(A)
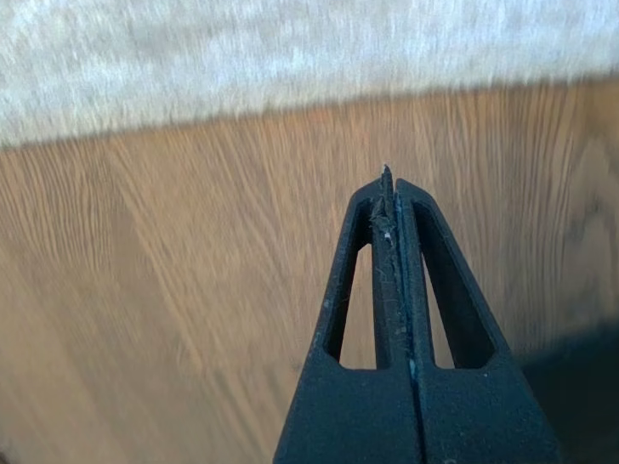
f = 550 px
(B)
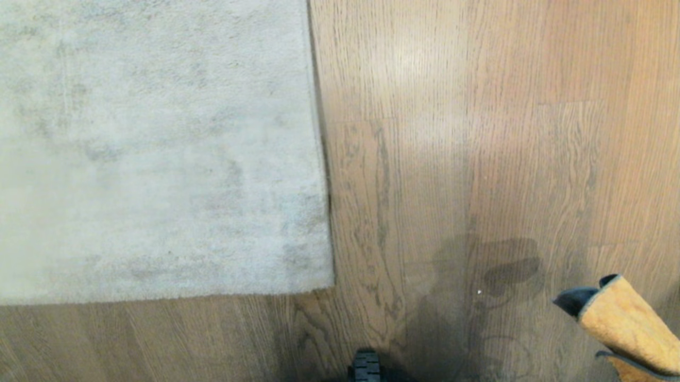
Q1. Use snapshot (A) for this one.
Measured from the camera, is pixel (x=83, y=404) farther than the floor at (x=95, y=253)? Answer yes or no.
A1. Yes.

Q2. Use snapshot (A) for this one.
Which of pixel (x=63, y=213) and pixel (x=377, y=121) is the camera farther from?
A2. Between pixel (x=63, y=213) and pixel (x=377, y=121), the more distant from the lens is pixel (x=63, y=213).

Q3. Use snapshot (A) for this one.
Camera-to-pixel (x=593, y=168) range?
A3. Measured from the camera, pixel (x=593, y=168) is 452 millimetres away.

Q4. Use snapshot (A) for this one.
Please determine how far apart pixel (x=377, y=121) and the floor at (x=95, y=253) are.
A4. Between pixel (x=377, y=121) and the floor at (x=95, y=253), the distance is 299 millimetres.

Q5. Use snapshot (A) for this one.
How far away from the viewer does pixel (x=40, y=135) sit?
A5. The estimated depth of pixel (x=40, y=135) from the camera is 464 millimetres.

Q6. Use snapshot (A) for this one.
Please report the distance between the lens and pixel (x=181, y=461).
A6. From the lens, pixel (x=181, y=461) is about 703 millimetres away.

